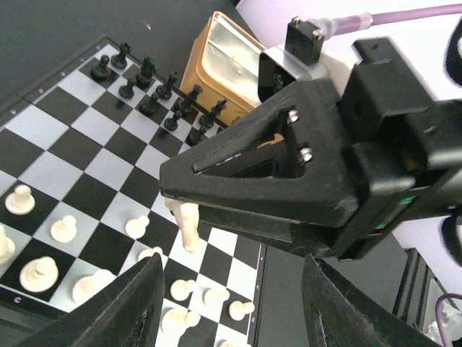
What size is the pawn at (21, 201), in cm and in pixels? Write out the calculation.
True size ≈ 1.6 cm
Endpoints: (12, 193), (31, 210)
Size in the image = √((31 − 12)² + (210 − 193)²) = 25 px
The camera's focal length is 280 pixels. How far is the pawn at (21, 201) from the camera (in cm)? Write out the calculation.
Distance = focal length × true size ÷ size in the image = 280 × 1.6 ÷ 25 = 17.9 cm
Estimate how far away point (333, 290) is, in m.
0.069
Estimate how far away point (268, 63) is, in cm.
17.8
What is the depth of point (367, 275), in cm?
44.5
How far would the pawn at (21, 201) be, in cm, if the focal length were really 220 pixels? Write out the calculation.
Distance = focal length × true size ÷ size in the image = 220 × 1.6 ÷ 25 = 14.1 cm
